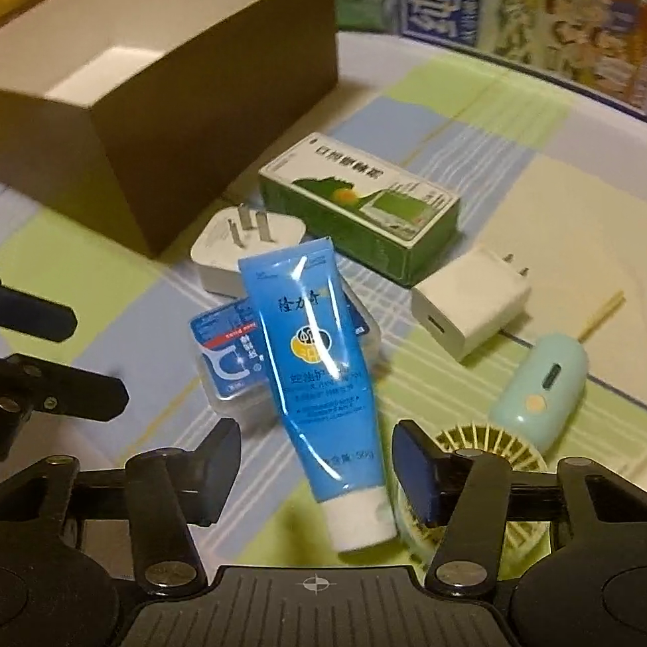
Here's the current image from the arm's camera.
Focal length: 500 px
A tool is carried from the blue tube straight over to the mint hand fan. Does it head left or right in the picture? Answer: right
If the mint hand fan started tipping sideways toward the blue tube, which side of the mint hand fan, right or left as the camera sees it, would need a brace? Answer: left
